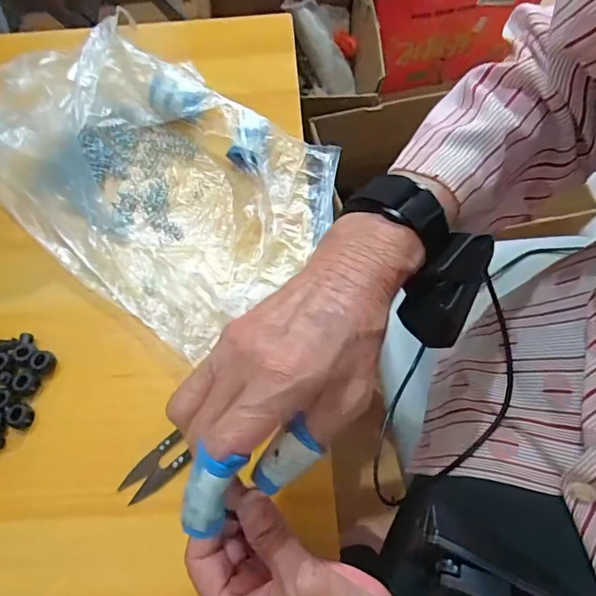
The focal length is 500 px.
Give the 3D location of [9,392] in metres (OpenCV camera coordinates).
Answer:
(-0.206, 0.068, 0.345)

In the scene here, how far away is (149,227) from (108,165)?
0.242 ft

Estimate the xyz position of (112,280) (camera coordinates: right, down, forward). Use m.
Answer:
(-0.145, -0.014, 0.384)

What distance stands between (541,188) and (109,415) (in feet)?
1.068

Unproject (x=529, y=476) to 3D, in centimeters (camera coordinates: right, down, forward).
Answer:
(14.4, 11.2, 31.5)

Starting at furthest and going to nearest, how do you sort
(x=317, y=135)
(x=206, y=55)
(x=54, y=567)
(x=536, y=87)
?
1. (x=317, y=135)
2. (x=206, y=55)
3. (x=54, y=567)
4. (x=536, y=87)

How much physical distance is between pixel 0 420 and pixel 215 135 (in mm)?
280

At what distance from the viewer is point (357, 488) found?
2.632 ft

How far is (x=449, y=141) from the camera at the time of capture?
274 mm

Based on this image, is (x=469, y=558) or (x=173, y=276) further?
(x=173, y=276)

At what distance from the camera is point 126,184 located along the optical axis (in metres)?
0.428

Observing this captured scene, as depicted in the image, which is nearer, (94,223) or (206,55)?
(94,223)

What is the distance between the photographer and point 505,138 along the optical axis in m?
0.275

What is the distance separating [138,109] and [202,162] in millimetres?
78

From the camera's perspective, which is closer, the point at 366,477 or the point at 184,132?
the point at 184,132

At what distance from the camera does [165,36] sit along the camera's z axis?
489 mm

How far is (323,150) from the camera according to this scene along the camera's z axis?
0.428 metres

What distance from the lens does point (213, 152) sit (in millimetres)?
437

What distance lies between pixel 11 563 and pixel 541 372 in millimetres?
364

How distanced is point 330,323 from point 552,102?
176 millimetres

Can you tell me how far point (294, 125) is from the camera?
0.459 metres

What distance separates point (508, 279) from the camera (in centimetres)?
52.1

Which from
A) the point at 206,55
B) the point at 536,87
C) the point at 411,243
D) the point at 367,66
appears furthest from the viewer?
the point at 367,66
